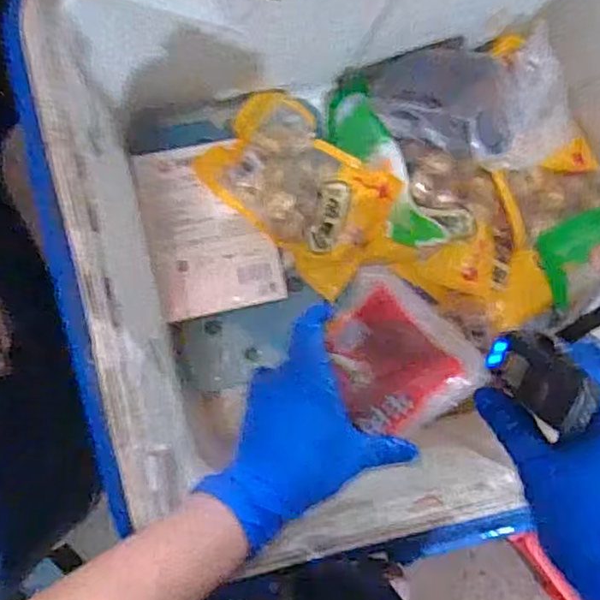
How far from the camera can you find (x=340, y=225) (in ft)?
2.460

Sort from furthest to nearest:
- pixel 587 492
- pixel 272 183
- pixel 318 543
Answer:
1. pixel 272 183
2. pixel 318 543
3. pixel 587 492

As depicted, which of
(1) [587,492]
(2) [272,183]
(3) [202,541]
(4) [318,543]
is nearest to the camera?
(1) [587,492]

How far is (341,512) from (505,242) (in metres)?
0.411

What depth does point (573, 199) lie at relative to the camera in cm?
74.5

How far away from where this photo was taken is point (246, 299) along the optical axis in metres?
0.730

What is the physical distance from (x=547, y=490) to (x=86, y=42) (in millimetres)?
552

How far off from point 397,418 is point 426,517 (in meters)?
0.079

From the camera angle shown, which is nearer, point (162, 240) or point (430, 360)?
point (430, 360)

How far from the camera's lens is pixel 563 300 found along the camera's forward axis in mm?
745

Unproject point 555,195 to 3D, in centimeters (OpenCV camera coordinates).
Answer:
(30.0, -12.3, 73.8)

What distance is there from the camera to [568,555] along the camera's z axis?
323 millimetres

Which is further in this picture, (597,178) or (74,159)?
(597,178)

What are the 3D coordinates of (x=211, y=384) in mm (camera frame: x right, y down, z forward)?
(-107, 103, 755)

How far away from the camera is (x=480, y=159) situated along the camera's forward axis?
0.697 meters

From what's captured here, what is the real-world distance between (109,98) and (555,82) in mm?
494

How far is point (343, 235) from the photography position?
753mm

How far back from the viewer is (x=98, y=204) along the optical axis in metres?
0.494

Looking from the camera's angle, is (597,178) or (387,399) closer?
(387,399)

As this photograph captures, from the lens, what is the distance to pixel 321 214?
2.451ft

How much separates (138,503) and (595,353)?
1.064 feet

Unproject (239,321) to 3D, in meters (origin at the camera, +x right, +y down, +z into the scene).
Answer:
(-0.073, 0.026, 0.752)

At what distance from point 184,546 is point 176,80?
1.817 ft
